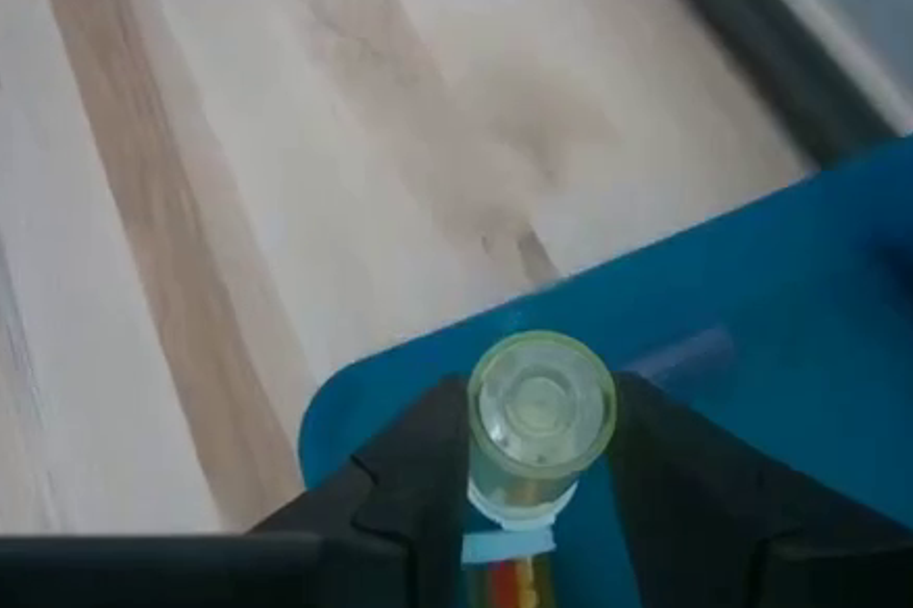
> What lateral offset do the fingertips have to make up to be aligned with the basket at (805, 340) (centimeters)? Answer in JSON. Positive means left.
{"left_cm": -9.3}
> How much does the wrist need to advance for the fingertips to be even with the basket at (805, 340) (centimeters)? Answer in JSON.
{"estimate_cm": 9.4}
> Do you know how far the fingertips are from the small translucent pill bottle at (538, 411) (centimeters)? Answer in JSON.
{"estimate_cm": 1.3}
